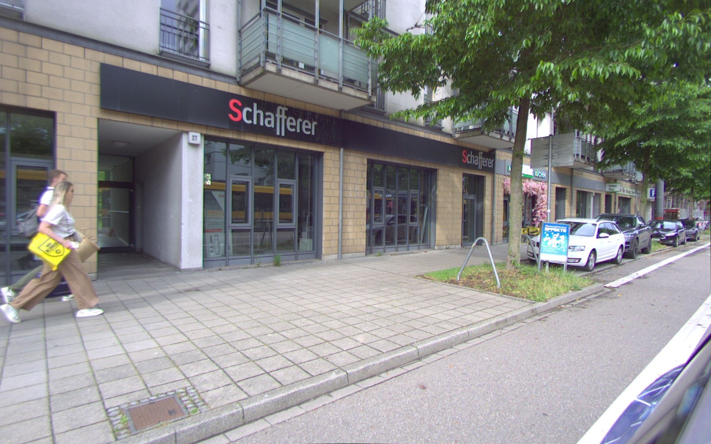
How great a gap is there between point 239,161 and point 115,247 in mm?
7194

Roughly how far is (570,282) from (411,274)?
329 cm

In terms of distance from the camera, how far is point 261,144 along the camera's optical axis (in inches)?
372

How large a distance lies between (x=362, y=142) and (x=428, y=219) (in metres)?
4.61

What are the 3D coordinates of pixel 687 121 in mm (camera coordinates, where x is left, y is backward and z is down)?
(-14534, -15878, -3987)

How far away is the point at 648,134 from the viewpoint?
62.0ft

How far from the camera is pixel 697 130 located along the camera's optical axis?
640 inches

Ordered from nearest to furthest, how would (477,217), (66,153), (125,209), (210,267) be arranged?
(66,153) < (210,267) < (125,209) < (477,217)

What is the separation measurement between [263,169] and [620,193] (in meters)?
27.7

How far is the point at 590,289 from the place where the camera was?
24.8ft

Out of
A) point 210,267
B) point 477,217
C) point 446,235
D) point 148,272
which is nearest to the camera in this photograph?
point 148,272

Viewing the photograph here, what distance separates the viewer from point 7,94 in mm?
6072

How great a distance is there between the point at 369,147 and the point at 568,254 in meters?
6.46

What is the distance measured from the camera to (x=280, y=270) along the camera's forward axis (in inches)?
334

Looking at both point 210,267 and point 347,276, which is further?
point 210,267

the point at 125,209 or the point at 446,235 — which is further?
the point at 446,235

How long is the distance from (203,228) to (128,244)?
522cm

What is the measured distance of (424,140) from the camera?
1298 cm

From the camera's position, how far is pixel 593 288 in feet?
25.2

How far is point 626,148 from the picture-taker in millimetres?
20125

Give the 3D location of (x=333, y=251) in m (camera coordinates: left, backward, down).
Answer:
(0.48, -10.61, 0.94)

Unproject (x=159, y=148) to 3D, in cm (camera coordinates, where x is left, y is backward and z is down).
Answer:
(492, -945, -171)
